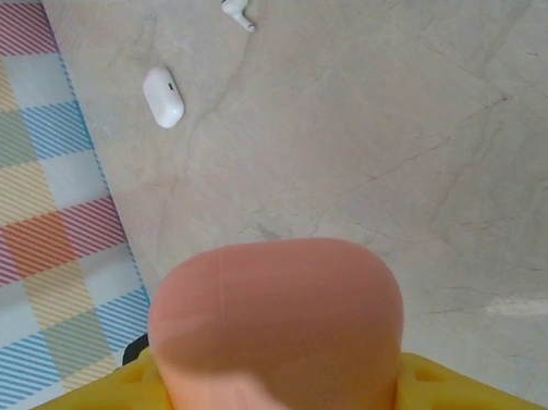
(1) Between the spot at pixel (215, 326) and the spot at pixel (333, 137), which is further from where the shot was taken?
Solution: The spot at pixel (333, 137) is the more distant one.
(2) So how far away from us is the spot at pixel (523, 23) in this picture in mm?
Solution: It's roughly 199 mm from the lens.
(3) Checking: how far is the spot at pixel (288, 365) from the spot at pixel (215, 326) in mm?
Solution: Around 13 mm.
